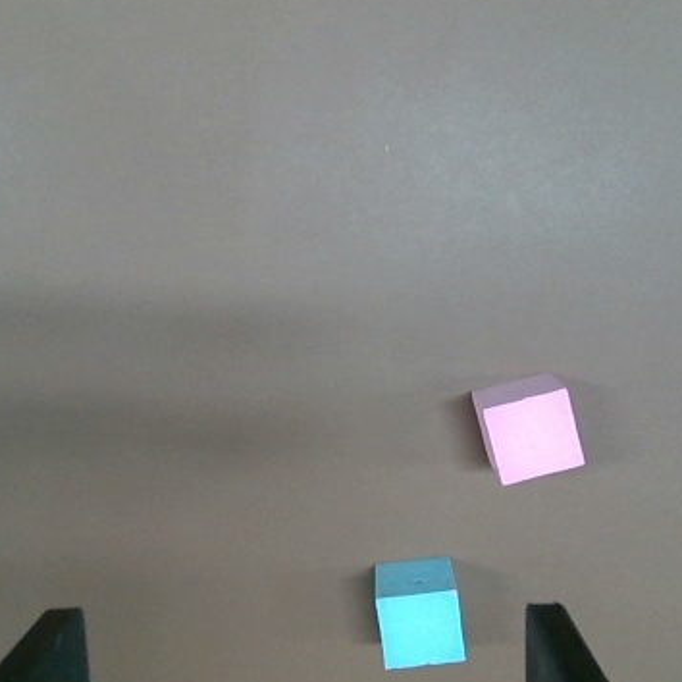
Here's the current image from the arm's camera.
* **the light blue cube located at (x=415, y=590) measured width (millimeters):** 62
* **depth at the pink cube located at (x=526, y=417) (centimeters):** 53.1
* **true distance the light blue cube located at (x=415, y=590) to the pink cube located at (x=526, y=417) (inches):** 6.2
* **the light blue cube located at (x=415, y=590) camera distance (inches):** 22.2
